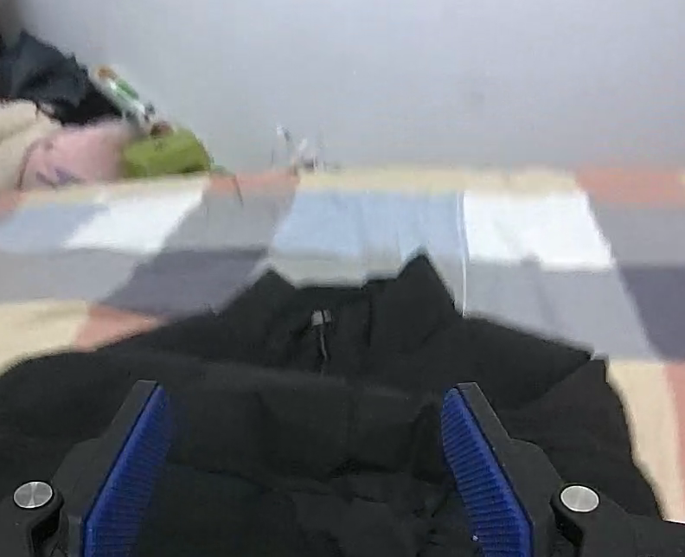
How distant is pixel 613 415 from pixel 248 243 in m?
0.531

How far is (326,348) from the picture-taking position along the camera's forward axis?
46.1cm

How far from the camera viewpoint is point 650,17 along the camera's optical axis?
132.9 cm

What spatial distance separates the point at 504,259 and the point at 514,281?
1.85 inches

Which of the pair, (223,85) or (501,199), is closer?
(501,199)

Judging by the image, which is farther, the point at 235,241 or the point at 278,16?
the point at 278,16

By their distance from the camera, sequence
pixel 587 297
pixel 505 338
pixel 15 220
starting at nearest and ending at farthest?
pixel 505 338
pixel 587 297
pixel 15 220

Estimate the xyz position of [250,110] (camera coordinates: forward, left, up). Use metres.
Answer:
(1.798, 0.323, 0.597)

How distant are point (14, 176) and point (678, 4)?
7.536 feet

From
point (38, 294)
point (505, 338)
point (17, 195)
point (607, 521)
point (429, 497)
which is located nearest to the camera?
point (607, 521)

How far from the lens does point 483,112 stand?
1.643 metres

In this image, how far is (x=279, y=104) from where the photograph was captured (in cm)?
177.0

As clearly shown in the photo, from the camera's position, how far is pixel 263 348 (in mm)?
465

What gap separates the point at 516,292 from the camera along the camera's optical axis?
1.813 ft

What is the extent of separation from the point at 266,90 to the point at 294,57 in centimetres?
16.0

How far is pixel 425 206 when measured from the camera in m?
0.742

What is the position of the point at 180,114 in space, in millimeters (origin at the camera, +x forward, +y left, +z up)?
(1854, 602, 613)

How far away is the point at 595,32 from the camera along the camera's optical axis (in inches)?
55.48

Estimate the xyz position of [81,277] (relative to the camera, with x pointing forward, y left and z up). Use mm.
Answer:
(692, 370, -1)

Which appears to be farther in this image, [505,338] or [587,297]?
[587,297]

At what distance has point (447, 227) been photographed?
2.240 feet

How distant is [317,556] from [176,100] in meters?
1.876

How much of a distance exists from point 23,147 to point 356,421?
1.759 m
